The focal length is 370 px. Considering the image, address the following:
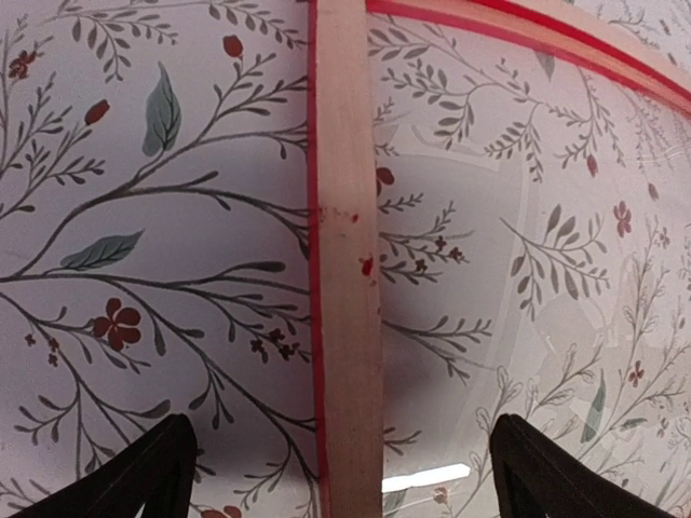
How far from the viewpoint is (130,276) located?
96mm

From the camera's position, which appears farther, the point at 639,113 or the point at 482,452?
the point at 639,113

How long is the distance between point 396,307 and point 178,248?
0.223 feet

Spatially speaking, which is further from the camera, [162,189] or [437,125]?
[437,125]

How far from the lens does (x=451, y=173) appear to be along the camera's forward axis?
4.71 inches

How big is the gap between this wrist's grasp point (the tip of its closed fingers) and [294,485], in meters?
0.029

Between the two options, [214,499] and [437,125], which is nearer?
[214,499]

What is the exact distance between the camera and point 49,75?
91 mm

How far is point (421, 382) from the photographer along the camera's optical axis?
0.113 metres

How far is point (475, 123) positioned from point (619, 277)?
0.099 meters

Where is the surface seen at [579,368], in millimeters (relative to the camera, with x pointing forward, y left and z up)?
(129, -100, -49)

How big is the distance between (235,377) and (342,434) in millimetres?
36

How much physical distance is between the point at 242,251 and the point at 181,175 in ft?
0.098

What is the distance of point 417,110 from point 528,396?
0.374 ft

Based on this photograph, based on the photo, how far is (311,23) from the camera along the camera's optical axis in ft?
0.358

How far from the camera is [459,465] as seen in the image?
0.376 feet

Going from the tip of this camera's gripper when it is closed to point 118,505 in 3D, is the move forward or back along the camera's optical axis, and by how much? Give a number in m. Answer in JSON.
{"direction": "back", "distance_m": 0.040}

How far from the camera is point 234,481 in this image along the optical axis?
0.099 metres

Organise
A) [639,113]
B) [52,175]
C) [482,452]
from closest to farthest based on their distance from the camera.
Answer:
[52,175] < [482,452] < [639,113]

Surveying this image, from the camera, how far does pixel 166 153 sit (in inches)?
3.95

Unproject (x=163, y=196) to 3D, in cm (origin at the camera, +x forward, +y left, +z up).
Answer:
(10.0, 5.3, 1.7)

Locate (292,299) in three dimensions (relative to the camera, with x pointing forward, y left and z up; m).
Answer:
(0.106, 0.015, -0.013)

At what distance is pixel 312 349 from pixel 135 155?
0.080m

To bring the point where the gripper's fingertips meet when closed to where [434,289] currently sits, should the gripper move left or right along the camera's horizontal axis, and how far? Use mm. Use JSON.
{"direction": "right", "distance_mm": 29}

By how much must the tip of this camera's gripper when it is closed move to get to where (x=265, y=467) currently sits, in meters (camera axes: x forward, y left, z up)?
(0.007, 0.025, -0.016)

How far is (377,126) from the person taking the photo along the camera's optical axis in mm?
114

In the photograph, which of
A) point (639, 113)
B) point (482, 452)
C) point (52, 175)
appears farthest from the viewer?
point (639, 113)
